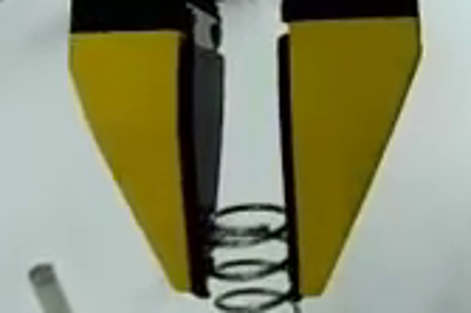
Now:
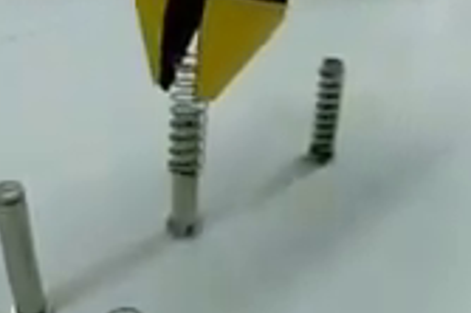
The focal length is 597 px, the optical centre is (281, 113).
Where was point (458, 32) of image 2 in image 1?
hidden
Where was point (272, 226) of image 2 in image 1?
out of view
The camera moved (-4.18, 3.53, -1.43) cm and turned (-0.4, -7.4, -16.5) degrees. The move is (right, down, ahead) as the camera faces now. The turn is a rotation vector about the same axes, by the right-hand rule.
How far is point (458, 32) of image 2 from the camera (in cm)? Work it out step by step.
Match in image 1: hidden, so can't triangulate
Estimated depth ≈ 64.1 cm
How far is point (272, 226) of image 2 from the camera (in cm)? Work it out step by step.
Match in image 1: out of view, so can't triangulate
Estimated depth ≈ 27.8 cm
